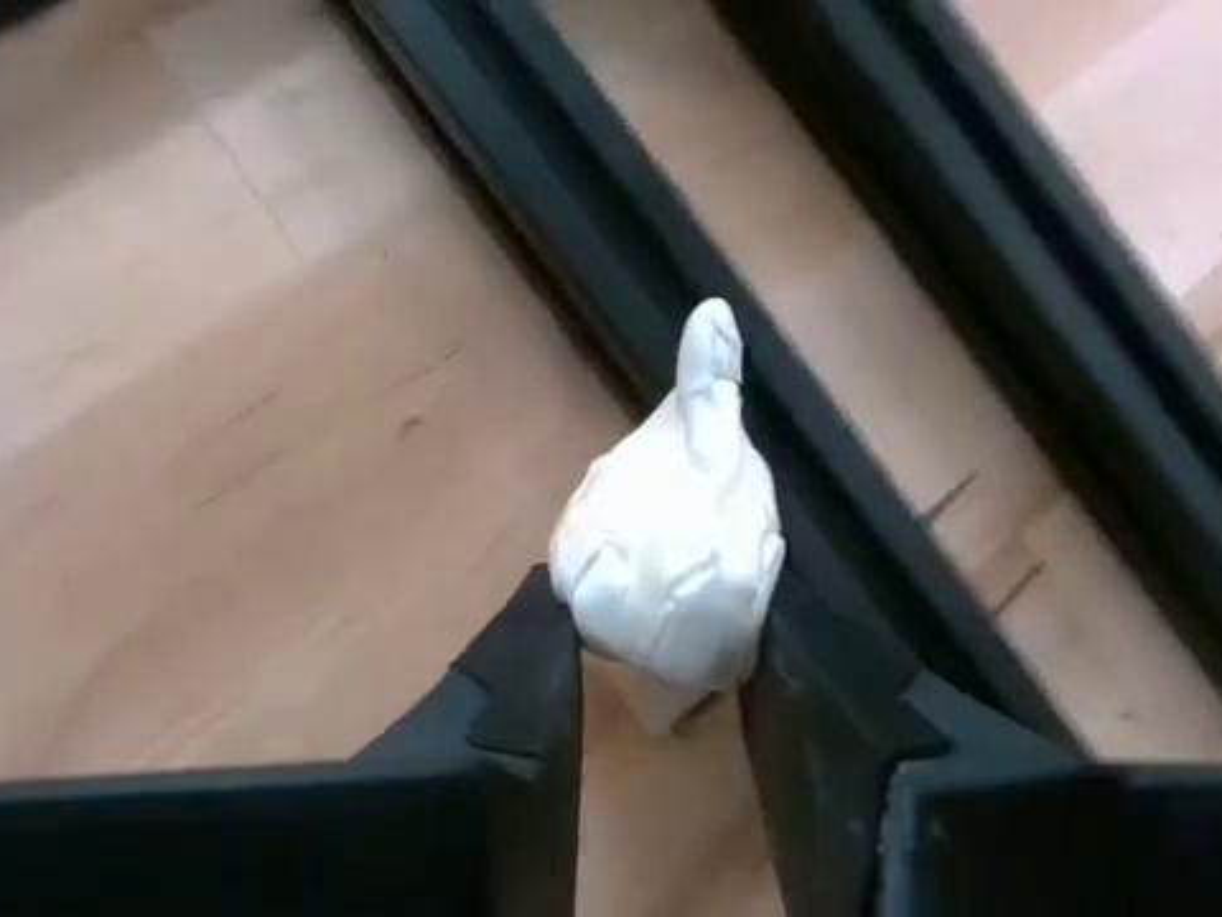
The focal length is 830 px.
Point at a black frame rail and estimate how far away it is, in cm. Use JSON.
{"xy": [907, 105], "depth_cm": 13.2}
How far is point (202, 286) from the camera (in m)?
0.123
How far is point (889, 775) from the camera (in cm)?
6.0
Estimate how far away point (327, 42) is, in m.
0.132
